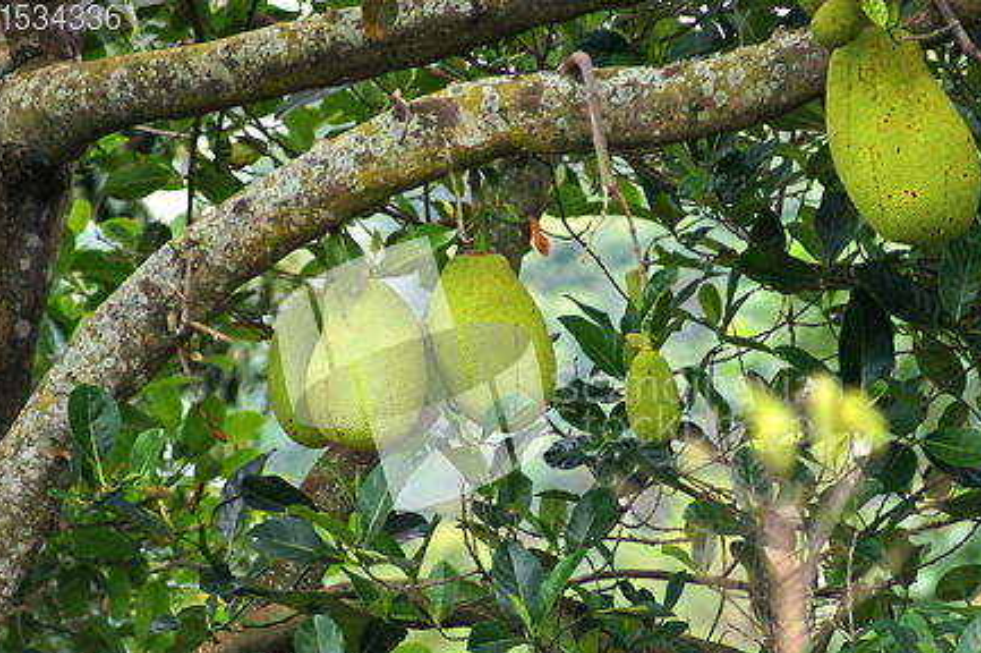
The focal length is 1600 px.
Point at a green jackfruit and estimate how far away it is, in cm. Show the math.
Pixel: (900, 141)
Edge pixels: (830, 1), (943, 241)
Apparent span = sqrt((943 - 830)**2 + (241 - 1)**2) = 265 px
Actual span ~ 36.6 cm
Distance from the camera = focal length * actual span / apparent span = 1600 * 36.6 / 265 = 221.0 cm
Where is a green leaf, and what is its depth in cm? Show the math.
Pixel: (866, 341)
Edge pixels: (862, 289), (868, 386)
Apparent span = sqrt((868 - 862)**2 + (386 - 289)**2) = 97 px
Actual span ~ 14.8 cm
Distance from the camera = focal length * actual span / apparent span = 1600 * 14.8 / 97 = 244.1 cm
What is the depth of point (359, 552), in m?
2.323
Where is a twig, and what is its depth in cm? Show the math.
Pixel: (601, 153)
Edge pixels: (578, 51), (642, 282)
Apparent span = sqrt((642 - 578)**2 + (282 - 51)**2) = 240 px
Actual span ~ 32.6 cm
Distance from the camera = focal length * actual span / apparent span = 1600 * 32.6 / 240 = 217.3 cm
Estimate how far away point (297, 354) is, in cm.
257.6
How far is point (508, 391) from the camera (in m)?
2.466
